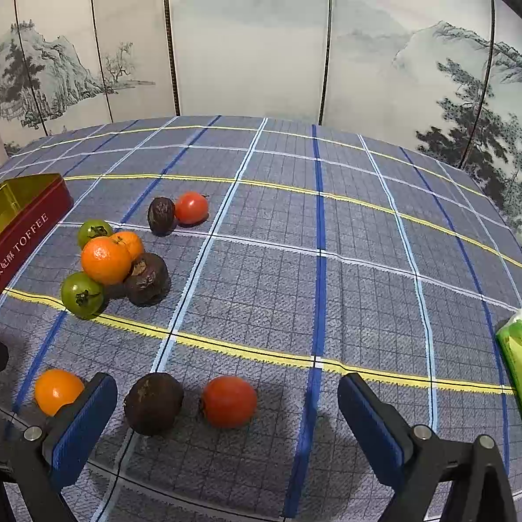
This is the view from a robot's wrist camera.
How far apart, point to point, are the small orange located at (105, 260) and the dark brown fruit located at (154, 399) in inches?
Roughly 4.0 in.
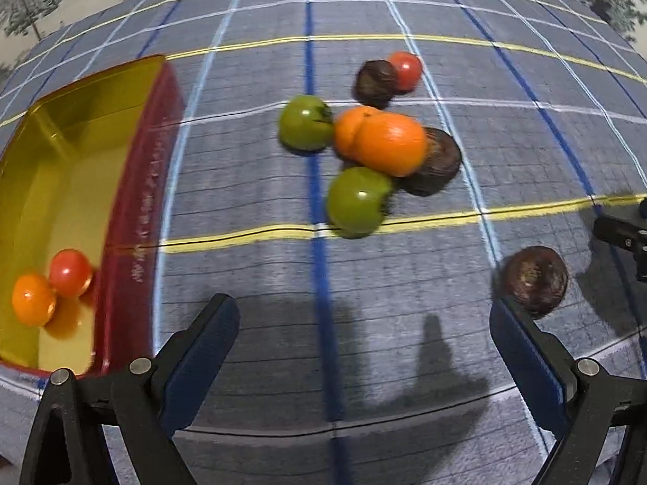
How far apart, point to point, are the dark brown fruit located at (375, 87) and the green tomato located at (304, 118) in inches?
Roughly 2.6 in.
